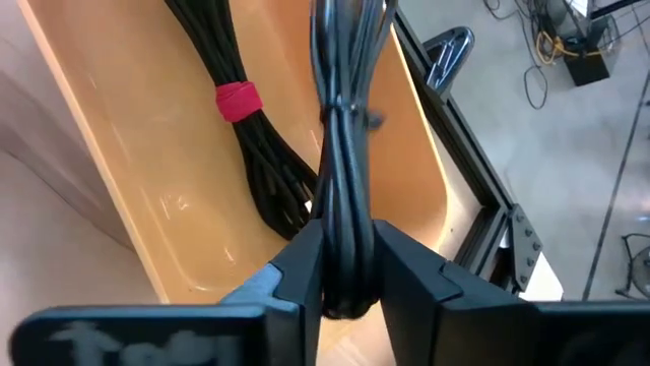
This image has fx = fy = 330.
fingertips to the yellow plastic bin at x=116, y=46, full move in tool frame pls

left 11.6 cm, up 6.1 cm, forward 8.4 cm

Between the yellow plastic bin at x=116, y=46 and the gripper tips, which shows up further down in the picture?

the gripper tips

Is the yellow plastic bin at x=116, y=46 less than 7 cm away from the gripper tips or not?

nope

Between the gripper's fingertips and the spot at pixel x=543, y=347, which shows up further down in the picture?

the spot at pixel x=543, y=347

